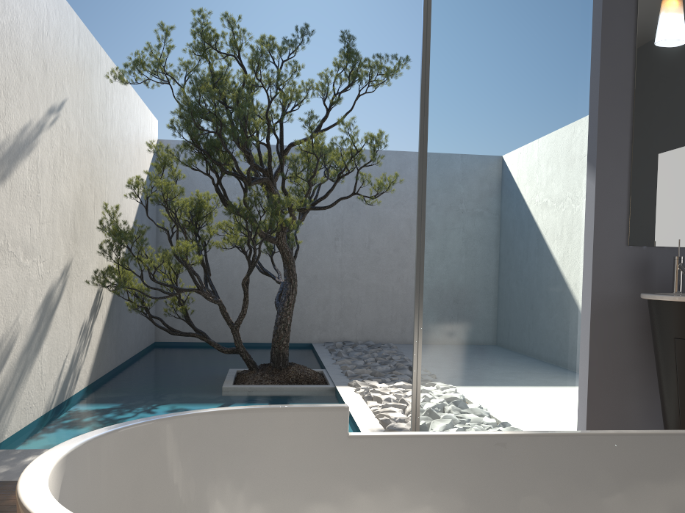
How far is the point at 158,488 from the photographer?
141 cm

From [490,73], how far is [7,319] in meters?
3.08

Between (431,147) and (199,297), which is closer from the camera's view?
(431,147)

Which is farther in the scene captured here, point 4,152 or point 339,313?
point 339,313

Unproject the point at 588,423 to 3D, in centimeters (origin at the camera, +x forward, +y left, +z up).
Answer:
(330, -127, -87)

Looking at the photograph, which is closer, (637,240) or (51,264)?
(637,240)

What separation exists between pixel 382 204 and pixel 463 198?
5914mm

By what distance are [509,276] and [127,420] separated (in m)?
2.88

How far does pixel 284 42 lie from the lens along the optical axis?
5962 millimetres

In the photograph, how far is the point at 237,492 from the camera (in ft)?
5.01

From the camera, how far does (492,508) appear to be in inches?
63.7

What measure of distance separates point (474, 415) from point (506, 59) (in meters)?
1.86

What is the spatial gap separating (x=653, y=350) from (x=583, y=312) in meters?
0.41

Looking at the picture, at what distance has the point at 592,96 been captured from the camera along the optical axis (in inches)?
134

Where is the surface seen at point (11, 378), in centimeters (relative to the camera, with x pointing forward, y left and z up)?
(392, 200, -74)

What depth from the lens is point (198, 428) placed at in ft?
4.89

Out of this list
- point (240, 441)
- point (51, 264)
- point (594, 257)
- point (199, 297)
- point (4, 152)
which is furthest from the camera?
point (199, 297)

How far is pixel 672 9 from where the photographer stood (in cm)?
333

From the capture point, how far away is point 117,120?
660cm

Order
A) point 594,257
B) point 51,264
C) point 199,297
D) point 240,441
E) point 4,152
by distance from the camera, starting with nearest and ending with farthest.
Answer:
1. point 240,441
2. point 594,257
3. point 4,152
4. point 51,264
5. point 199,297

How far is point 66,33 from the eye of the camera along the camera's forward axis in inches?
196

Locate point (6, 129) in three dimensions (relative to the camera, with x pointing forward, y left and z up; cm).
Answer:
(386, 195, 73)

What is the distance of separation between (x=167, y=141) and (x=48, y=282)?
186 inches
